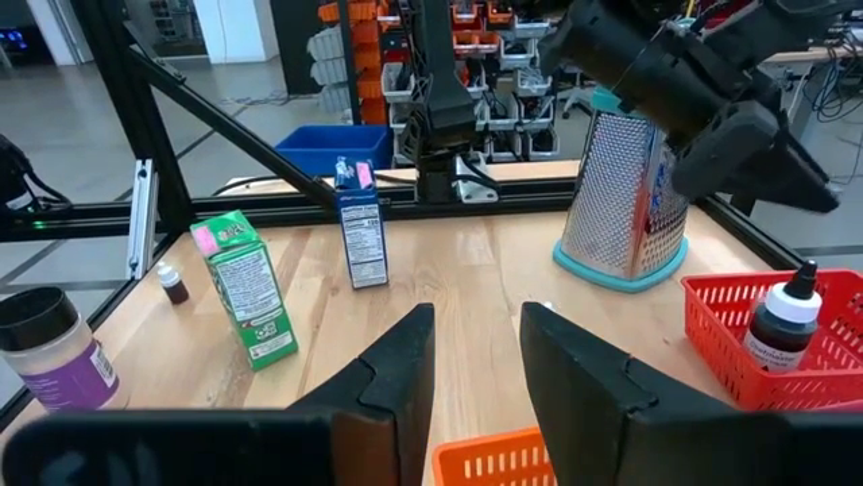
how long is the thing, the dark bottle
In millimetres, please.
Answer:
around 76mm
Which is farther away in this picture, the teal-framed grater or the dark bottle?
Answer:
the teal-framed grater
